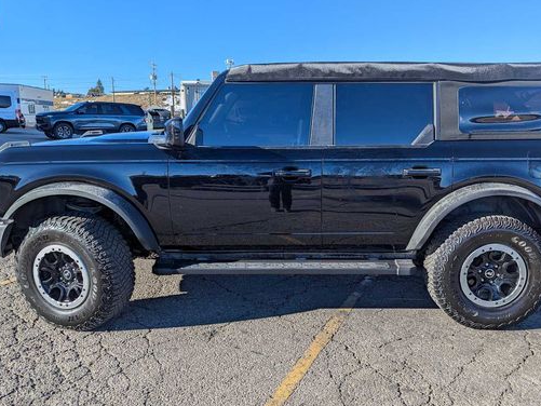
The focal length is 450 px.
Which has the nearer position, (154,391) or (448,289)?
(154,391)

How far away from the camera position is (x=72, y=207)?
366cm

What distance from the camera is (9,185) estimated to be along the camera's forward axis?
3.53 metres

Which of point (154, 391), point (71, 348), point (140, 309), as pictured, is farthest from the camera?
point (140, 309)

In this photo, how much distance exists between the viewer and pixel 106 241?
3.40m

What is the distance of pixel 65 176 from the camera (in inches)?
136

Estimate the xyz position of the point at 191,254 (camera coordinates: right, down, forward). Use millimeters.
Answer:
(-624, 407, 3612)

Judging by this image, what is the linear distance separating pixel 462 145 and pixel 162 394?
108 inches

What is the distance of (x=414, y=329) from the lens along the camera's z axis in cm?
343

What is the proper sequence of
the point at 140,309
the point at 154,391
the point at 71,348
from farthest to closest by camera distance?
the point at 140,309 → the point at 71,348 → the point at 154,391

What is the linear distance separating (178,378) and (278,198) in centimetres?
143

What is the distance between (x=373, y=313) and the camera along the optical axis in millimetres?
3721

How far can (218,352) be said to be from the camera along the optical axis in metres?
3.14

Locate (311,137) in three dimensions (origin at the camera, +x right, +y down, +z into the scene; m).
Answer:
(0.32, -0.51, 3.49)

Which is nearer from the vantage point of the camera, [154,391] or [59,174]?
[154,391]

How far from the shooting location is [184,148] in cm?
348

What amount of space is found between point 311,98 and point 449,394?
2280mm

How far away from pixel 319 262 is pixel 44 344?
2.06 m

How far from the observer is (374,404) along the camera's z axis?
2.57m

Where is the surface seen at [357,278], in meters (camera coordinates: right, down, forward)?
(0.89, 0.76, 4.53)

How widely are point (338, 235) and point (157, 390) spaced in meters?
1.69

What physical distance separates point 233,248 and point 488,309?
2.01 metres
